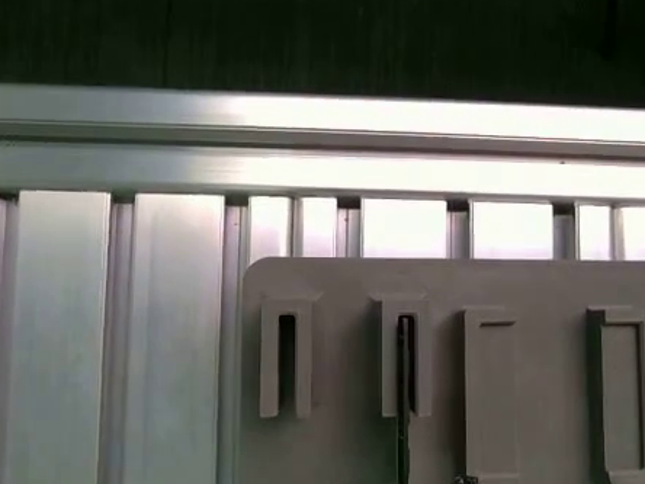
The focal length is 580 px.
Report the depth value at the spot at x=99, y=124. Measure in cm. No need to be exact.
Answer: 21 centimeters
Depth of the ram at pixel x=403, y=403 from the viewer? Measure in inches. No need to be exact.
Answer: 7 inches
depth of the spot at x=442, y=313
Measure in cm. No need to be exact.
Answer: 19 centimeters
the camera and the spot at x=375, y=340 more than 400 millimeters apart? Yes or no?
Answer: no
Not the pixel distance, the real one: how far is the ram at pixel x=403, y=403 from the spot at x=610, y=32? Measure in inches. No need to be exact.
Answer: 44 inches
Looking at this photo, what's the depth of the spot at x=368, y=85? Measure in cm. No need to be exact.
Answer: 104 centimeters
